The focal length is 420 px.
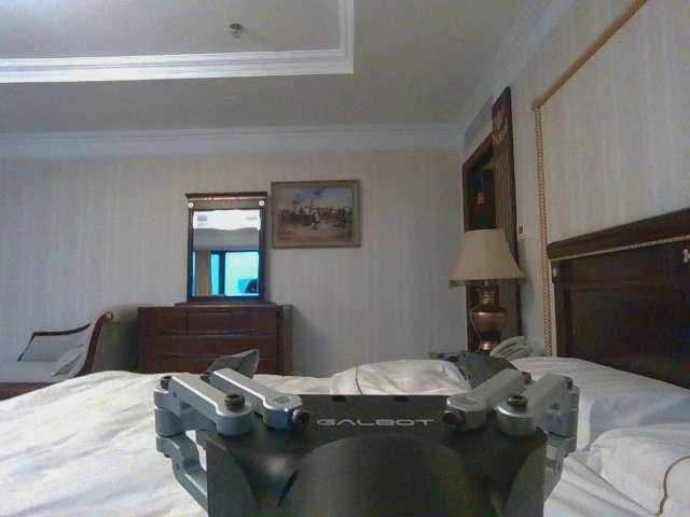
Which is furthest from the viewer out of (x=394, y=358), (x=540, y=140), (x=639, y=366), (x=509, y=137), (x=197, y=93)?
(x=394, y=358)

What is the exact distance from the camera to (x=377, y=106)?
11.302ft

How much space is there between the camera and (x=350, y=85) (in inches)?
122.67

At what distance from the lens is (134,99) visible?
3.257m

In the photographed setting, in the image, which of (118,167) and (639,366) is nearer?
(639,366)

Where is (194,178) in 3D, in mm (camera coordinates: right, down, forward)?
(-1340, -762, 3863)

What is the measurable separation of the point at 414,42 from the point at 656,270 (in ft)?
6.416

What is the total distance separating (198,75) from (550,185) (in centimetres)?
237.0

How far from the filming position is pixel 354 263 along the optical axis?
3.771m

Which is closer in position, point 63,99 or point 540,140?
point 540,140

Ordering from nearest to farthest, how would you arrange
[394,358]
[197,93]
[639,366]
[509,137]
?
[639,366]
[509,137]
[197,93]
[394,358]

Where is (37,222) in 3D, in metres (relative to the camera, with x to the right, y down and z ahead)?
(-2.802, -0.358, 3.856)

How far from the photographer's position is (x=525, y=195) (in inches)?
95.99

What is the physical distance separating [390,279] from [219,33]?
229.0cm

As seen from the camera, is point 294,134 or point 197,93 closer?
point 197,93

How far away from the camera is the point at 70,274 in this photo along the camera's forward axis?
3.810 metres

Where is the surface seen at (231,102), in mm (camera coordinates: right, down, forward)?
(-870, -1260, 3341)

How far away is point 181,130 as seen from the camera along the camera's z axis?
3.868 m

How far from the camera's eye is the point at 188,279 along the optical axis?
12.285 feet

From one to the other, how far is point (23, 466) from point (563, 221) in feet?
6.991

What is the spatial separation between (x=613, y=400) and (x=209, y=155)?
3.634 m

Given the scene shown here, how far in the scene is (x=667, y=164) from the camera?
132.3 centimetres

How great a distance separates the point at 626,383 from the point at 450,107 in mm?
2789
